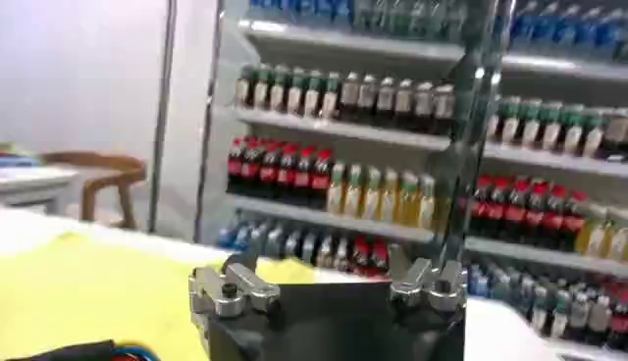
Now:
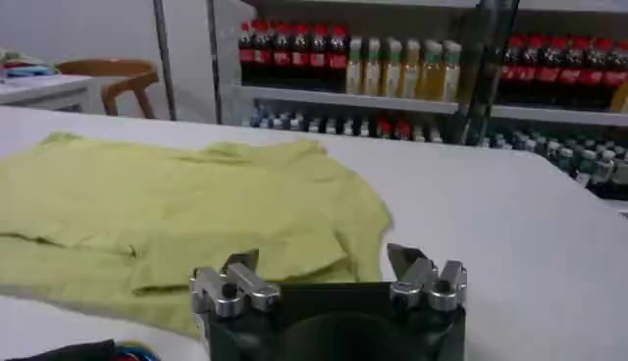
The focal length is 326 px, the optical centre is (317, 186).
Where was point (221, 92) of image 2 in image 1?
[204, 199]
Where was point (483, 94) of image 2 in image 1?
[456, 226]
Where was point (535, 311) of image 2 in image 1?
out of view
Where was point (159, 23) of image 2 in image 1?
[160, 128]
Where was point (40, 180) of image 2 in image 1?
out of view
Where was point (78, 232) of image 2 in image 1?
out of view
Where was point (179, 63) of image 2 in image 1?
[170, 164]
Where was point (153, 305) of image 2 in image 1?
out of view
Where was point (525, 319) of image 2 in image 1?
out of view
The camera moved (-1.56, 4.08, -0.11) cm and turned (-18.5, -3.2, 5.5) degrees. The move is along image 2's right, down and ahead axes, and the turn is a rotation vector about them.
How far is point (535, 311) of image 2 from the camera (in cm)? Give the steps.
In image 1: out of view, so can't triangulate
Depth by eye ≈ 24.2 cm
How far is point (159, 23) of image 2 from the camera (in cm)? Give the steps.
In image 1: (160, 128)
Lens distortion: small
Without the rotation = (160, 128) rotated by (18.5, 3.2, -5.5) degrees = (156, 29)
Shift in y = 29 − 23 = 6 px, too small to triangulate
Depth by eye ≈ 181.2 cm
